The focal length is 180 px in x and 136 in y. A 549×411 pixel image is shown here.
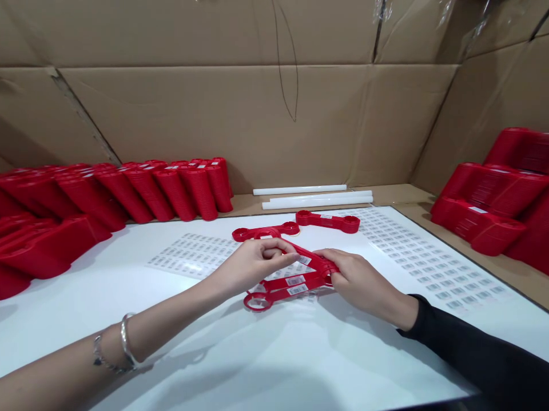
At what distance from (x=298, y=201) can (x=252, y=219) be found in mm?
151

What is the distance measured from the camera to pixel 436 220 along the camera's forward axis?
40.9 cm

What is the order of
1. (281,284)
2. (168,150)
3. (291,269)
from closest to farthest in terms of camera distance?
(281,284) → (291,269) → (168,150)

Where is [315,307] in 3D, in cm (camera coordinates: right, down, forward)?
(5.8, 19.0, 25.7)

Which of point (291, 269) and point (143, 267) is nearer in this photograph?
point (291, 269)

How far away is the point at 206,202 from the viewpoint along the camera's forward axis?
48.8cm

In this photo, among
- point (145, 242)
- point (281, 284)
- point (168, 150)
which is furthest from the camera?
point (168, 150)

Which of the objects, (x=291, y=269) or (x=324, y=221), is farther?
(x=324, y=221)

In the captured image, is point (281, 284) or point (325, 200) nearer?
point (281, 284)

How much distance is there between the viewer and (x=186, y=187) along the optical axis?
473 mm

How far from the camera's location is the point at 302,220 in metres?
0.445

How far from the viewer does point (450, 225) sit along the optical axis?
38.2 centimetres

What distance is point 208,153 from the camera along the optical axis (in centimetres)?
56.3

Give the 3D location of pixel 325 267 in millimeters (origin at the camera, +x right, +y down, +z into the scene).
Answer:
(69, 111, 242)

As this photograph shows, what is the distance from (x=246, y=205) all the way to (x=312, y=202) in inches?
8.26

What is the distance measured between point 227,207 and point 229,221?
0.072 metres

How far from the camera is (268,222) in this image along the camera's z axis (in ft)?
1.523

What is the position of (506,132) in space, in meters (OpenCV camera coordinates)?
(0.466, -0.195, 0.327)

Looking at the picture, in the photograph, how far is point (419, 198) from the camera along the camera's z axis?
0.540m

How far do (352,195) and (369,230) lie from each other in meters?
0.181

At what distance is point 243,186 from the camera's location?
0.641m

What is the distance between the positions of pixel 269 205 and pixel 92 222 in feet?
1.326

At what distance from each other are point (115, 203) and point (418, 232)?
2.399ft
